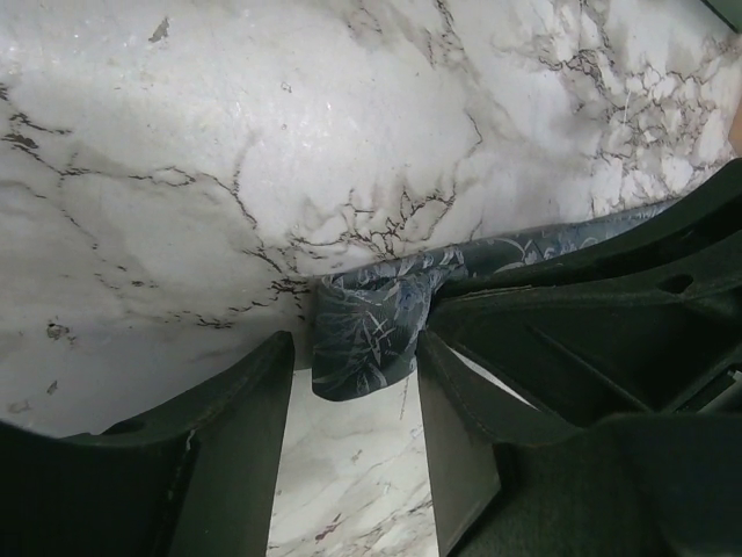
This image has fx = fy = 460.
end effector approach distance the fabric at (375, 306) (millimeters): 13
